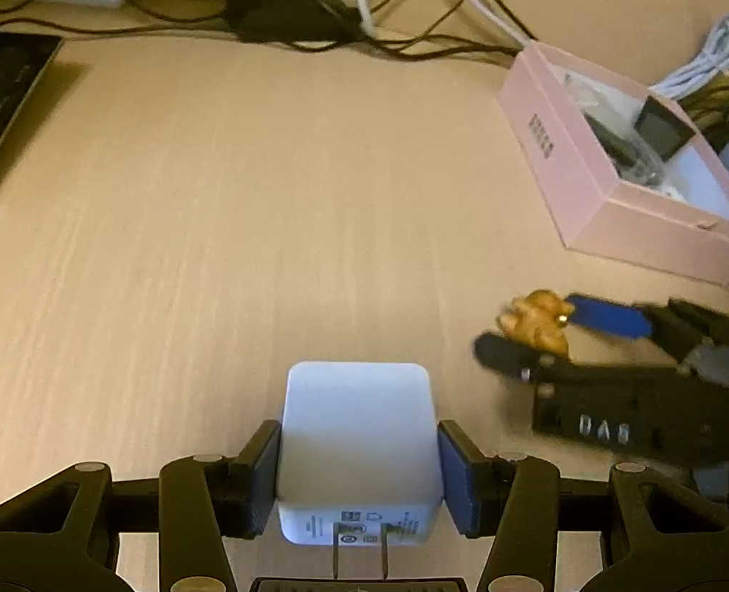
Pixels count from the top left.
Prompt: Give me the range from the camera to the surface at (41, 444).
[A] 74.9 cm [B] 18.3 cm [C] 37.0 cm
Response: [B]

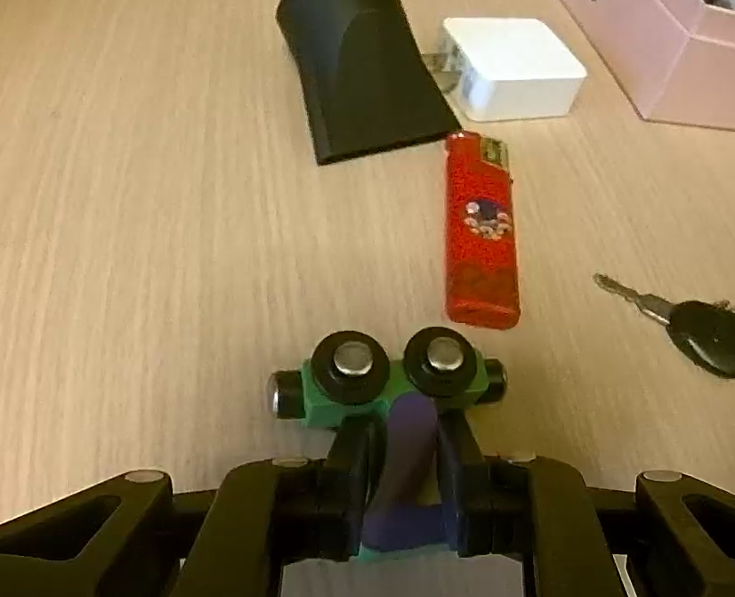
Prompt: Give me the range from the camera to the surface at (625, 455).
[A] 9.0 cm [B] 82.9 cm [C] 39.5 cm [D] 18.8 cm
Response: [D]

